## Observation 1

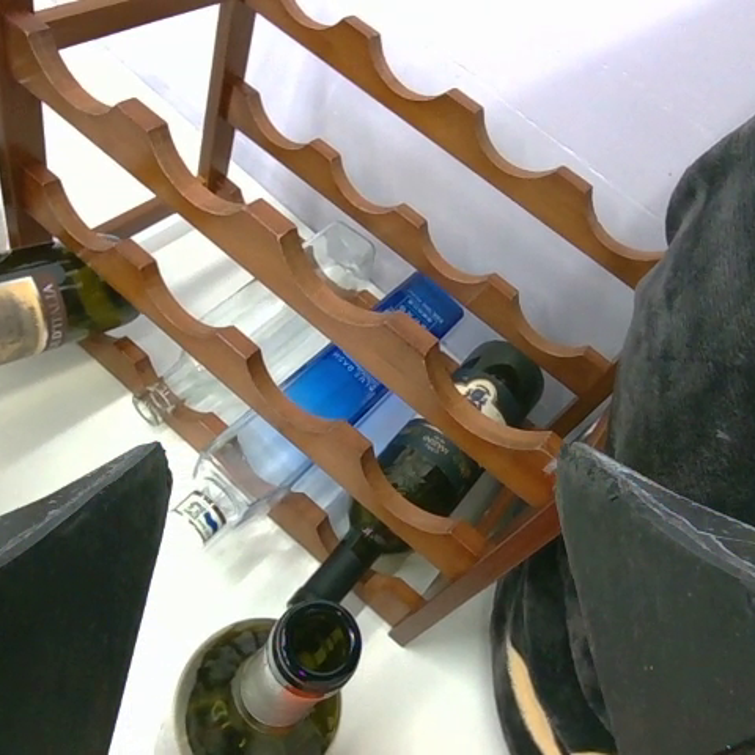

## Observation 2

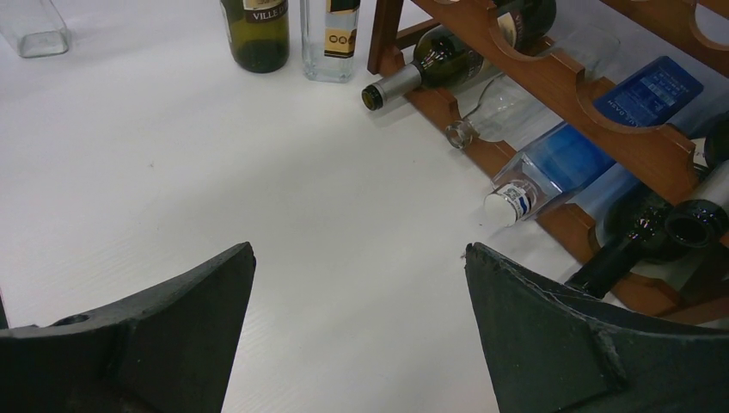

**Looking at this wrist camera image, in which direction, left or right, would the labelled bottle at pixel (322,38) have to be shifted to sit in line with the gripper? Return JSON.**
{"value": "right"}

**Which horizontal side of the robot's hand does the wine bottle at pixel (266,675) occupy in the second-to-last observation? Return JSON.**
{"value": "left"}

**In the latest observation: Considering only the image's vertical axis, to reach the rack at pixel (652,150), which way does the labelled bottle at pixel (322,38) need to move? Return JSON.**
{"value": "down"}

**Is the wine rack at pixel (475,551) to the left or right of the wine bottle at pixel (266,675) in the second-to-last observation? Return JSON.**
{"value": "right"}

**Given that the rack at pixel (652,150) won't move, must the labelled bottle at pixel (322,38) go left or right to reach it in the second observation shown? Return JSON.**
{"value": "right"}

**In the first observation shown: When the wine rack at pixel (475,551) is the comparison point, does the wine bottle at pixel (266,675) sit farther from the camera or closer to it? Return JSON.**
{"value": "closer"}

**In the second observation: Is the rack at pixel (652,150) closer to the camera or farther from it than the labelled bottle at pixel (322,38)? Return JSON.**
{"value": "closer"}

